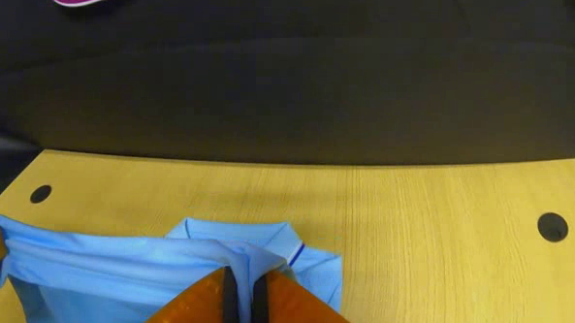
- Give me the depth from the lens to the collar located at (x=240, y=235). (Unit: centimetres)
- roughly 37.6cm
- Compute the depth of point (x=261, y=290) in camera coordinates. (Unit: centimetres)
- roughly 11.8cm
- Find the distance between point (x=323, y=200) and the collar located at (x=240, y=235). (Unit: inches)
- roughly 4.6in
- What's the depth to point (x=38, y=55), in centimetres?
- roughly 25.7cm
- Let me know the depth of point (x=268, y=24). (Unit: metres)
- roughly 0.236m
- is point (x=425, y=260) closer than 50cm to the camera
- yes
